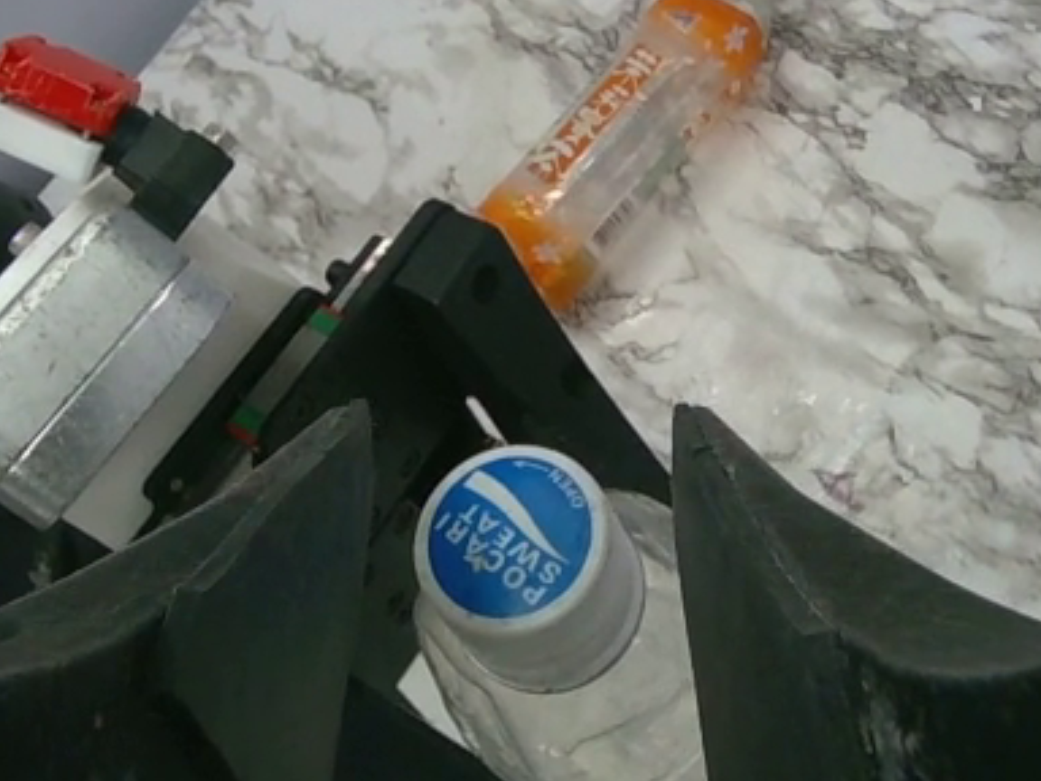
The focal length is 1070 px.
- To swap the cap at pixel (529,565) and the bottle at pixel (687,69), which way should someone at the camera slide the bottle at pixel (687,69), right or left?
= left
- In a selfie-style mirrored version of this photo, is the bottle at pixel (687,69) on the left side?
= yes
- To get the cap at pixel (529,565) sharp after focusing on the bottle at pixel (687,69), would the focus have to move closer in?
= yes
